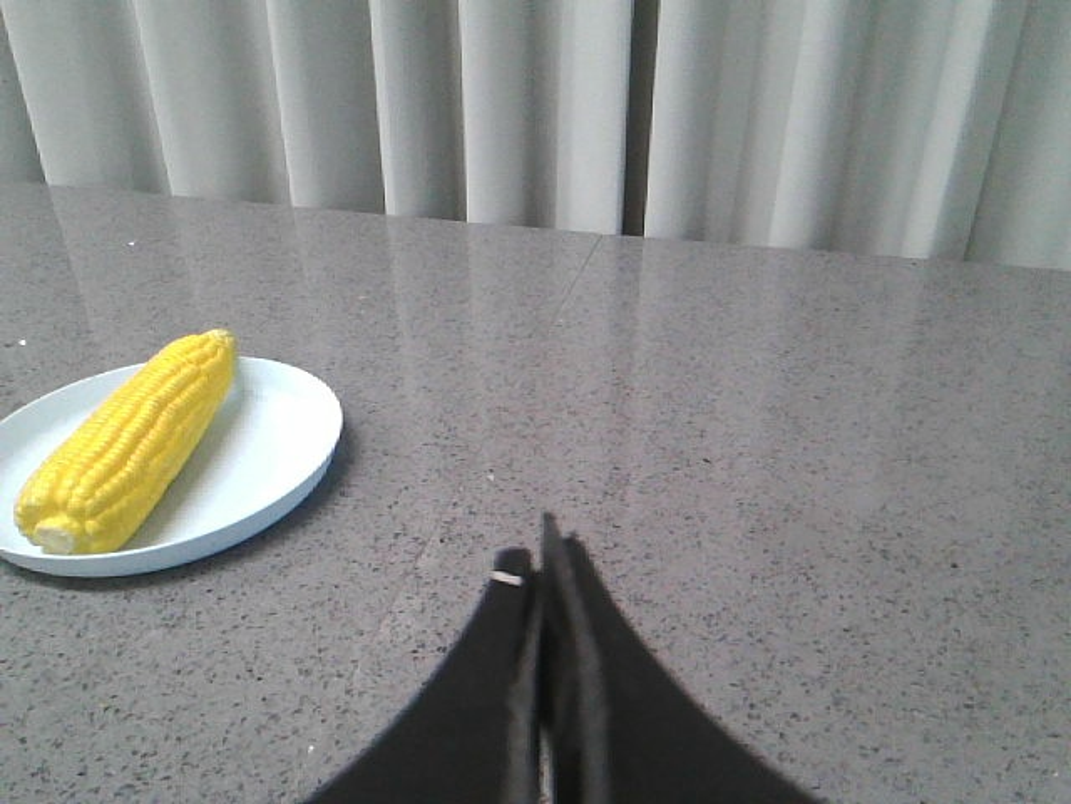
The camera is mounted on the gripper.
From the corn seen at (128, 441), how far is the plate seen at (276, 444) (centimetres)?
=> Looks like 8.4 centimetres.
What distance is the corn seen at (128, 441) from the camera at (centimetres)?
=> The depth is 39.0 centimetres.
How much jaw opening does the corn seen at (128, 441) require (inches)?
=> Roughly 2.1 inches.
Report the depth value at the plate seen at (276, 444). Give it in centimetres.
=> 45.8 centimetres, roughly.
